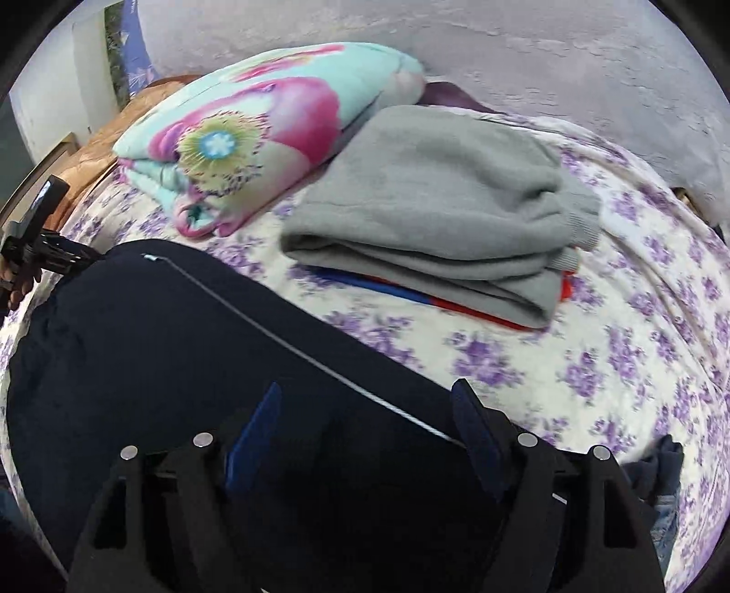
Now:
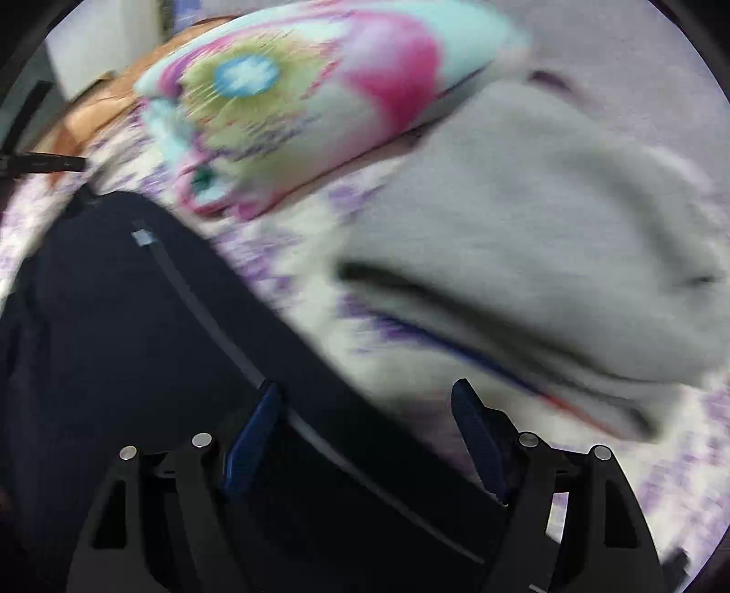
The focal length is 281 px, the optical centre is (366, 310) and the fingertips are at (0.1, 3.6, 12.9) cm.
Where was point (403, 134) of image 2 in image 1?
[321, 164]
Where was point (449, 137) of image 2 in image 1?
[345, 159]
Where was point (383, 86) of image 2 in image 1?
[301, 136]
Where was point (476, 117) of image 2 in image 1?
[361, 141]
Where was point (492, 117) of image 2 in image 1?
[371, 139]
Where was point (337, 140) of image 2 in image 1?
[278, 176]
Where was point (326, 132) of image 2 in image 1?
[271, 172]
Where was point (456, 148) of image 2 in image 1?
[348, 165]
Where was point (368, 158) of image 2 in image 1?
[300, 184]
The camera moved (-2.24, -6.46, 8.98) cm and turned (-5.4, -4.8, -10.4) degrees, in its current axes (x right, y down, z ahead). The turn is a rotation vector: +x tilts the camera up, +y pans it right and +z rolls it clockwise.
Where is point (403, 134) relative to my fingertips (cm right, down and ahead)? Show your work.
In image 1: (321, 164)
Lens distortion: too large to triangulate
Estimated depth ≈ 18.1 cm
Right of the camera ≈ 2.8 cm
Down from the camera ≈ -13.4 cm
Offset = (right, down, depth) − fingertips = (2.8, -13.4, 18.1) − (0.1, 3.6, 12.9) = (2.7, -17.0, 5.2) cm
Would closing now pinch that exact spot? no
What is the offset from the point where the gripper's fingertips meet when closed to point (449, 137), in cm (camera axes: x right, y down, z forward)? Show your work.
In image 1: (345, 159)
Lens distortion: too large to triangulate
Estimated depth ≈ 14.2 cm
Right of the camera ≈ 5.0 cm
Down from the camera ≈ -10.5 cm
Offset = (right, down, depth) − fingertips = (5.0, -10.5, 14.2) − (0.1, 3.6, 12.9) = (4.9, -14.1, 1.3) cm
Would closing now pinch that exact spot? no
